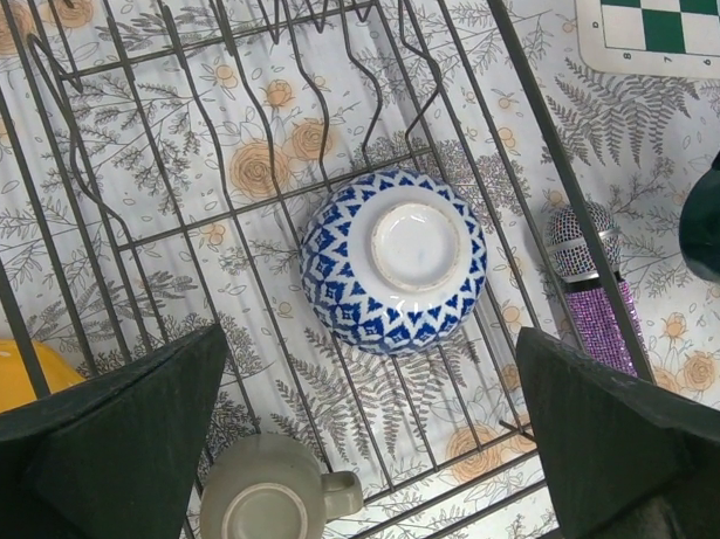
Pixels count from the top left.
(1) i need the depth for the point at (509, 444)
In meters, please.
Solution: 0.339 m
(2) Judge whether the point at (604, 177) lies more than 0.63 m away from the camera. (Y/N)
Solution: N
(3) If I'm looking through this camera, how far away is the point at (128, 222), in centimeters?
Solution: 31.9 cm
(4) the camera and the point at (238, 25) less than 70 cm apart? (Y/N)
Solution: Y
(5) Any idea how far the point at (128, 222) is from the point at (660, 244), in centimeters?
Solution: 38.1 cm
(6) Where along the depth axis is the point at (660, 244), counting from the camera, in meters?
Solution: 0.378 m
